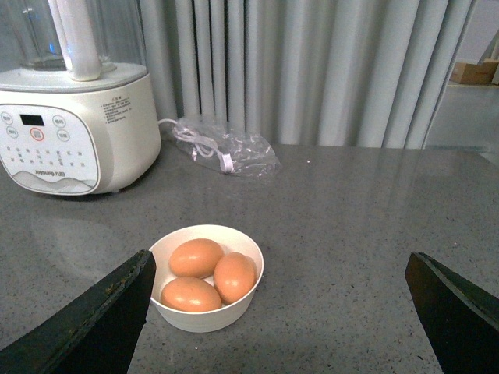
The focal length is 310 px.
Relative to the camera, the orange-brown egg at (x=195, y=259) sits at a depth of 0.320 m.
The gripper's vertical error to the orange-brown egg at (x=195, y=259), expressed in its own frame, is 0.152 m down.
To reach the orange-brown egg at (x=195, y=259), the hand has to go left.
